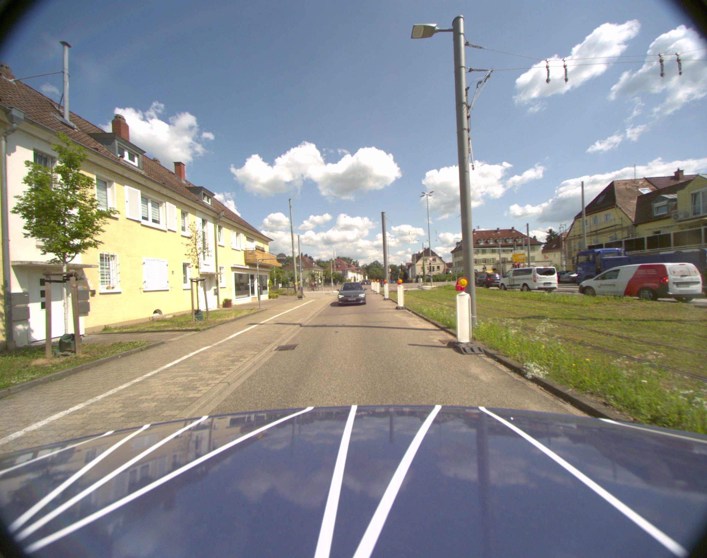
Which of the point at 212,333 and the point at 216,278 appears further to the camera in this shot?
the point at 216,278

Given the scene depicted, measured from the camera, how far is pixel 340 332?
8.13 m

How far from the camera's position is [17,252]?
6.79m

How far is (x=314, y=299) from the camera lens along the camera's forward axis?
75.9 ft

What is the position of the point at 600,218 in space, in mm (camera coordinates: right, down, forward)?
(31095, -8026, 31447)

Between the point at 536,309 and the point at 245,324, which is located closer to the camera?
the point at 245,324

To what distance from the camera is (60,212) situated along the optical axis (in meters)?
5.37

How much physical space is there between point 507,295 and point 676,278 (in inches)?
326

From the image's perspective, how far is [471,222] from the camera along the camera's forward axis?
6.76 meters

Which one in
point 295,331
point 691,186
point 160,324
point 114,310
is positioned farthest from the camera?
point 691,186

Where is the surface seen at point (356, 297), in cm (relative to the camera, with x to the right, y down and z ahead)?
(8, 97, 1504)

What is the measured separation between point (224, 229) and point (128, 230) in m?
7.65

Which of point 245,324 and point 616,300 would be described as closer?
point 245,324

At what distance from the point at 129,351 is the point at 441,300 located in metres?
16.9

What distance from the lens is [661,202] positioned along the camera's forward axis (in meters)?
24.8

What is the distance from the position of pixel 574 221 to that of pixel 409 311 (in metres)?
36.6

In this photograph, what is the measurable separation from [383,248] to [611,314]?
1870 centimetres

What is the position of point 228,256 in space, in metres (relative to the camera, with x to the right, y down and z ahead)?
(-9.20, -1.86, 18.12)

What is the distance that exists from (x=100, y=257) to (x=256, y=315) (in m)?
6.25

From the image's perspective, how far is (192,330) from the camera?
8.80 meters

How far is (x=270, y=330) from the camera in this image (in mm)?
8950

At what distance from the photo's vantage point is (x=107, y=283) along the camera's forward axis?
9.37m

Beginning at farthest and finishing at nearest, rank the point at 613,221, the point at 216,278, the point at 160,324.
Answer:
the point at 613,221
the point at 216,278
the point at 160,324
